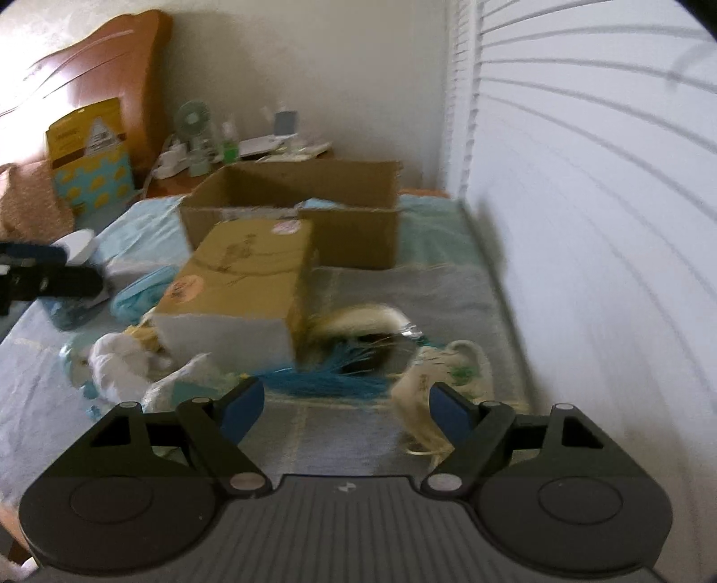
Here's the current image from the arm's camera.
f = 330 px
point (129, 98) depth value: 687 mm
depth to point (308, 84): 832 mm
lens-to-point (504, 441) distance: 74 mm
